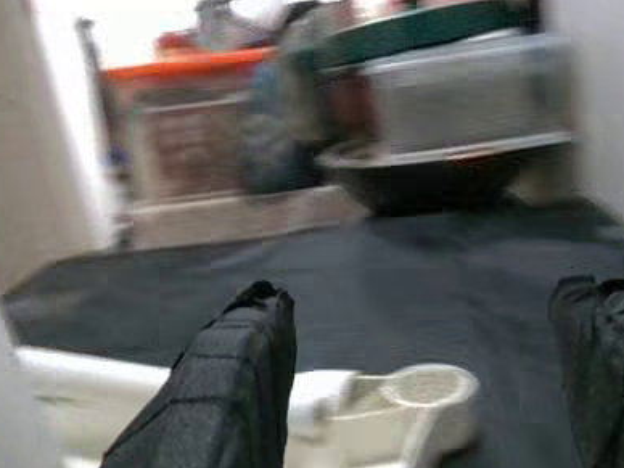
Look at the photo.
What's the depth of the surface at (454,385) in this frame?

0.439 metres

closest to cam between the surface at (595,404) and the green lid at (438,18)? Answer 'None' if you can't see it.

the surface at (595,404)

Estimate depth: the surface at (309,430).

0.413 metres

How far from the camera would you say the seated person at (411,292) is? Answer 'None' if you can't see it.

None

